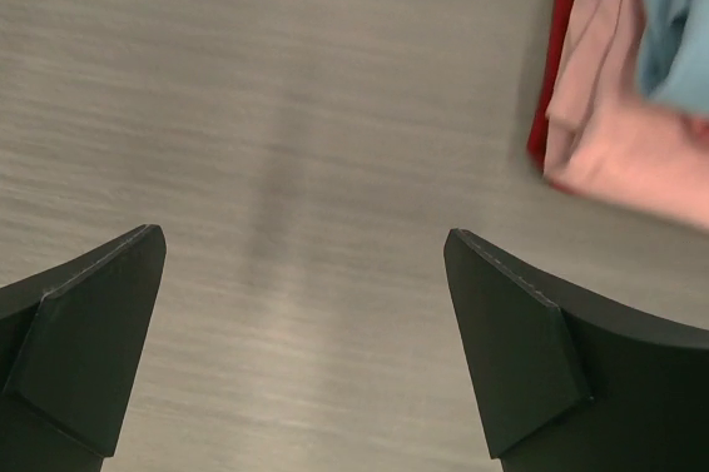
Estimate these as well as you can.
- Current distance from fingertips to the cloth at 674,58?
- 24 centimeters.
